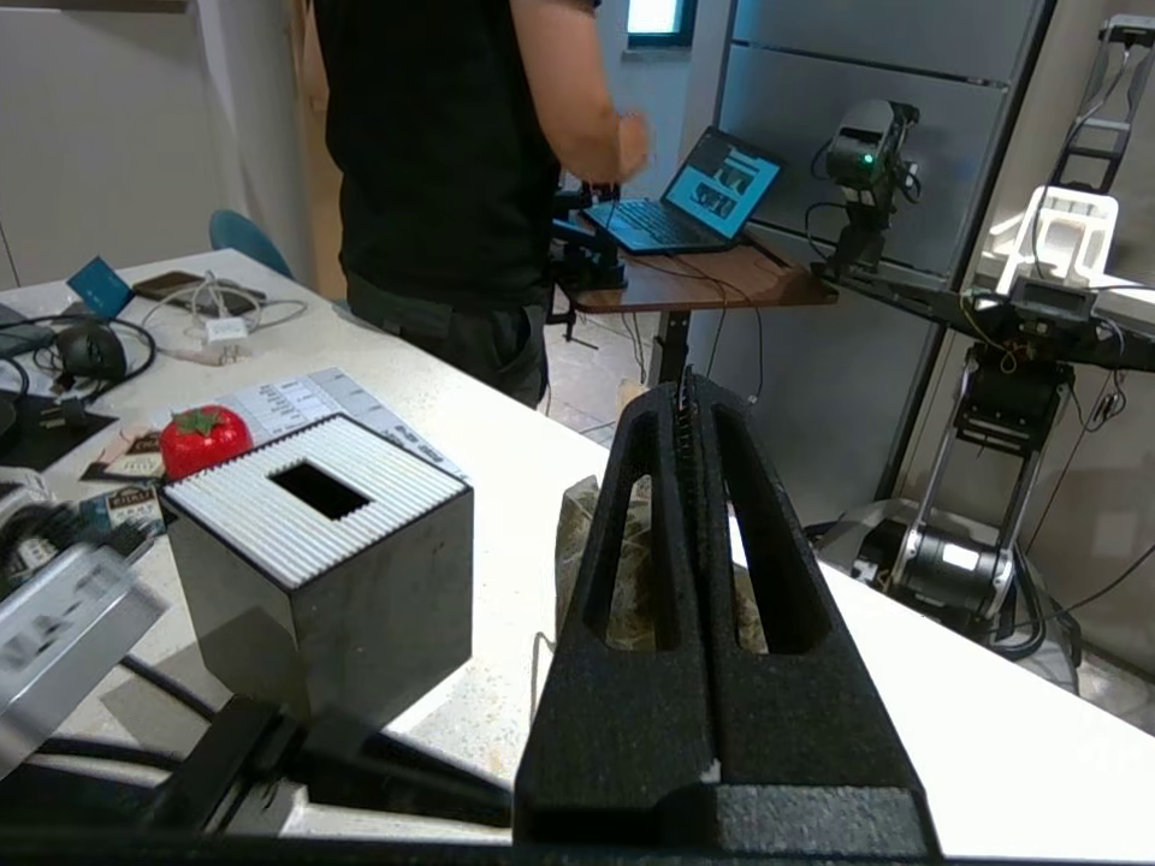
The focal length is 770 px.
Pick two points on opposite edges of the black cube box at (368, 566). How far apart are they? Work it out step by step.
True span: about 19.3 cm
Opposite edges: (190, 615), (472, 538)
Apparent span = sqrt((472 - 190)^2 + (615 - 538)^2) = 292 px
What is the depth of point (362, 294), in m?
1.112
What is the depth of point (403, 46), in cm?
93.0
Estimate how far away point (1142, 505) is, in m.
1.470
